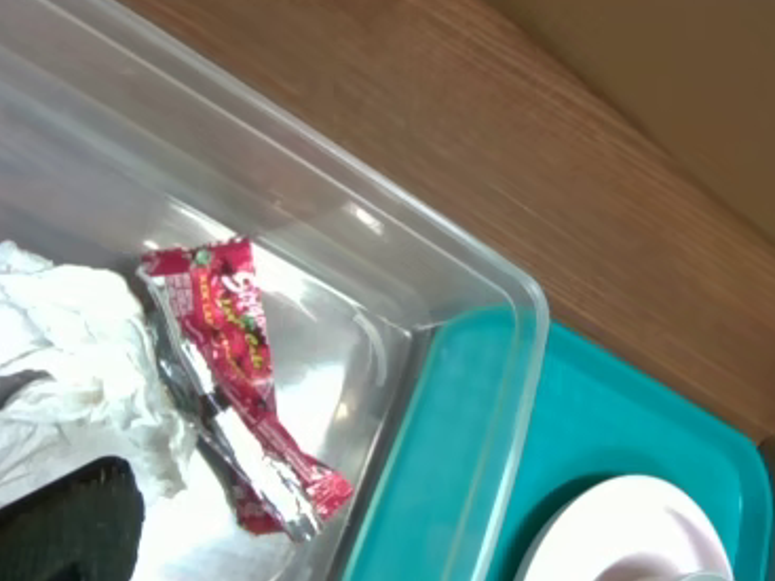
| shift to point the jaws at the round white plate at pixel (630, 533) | 10 centimetres to the right, 27 centimetres down. |
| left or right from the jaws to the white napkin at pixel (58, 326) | Left. |
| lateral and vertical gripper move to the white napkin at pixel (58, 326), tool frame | 16 centimetres to the left, 7 centimetres down. |
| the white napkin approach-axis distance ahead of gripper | 16 centimetres. |
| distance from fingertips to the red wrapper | 23 centimetres. |
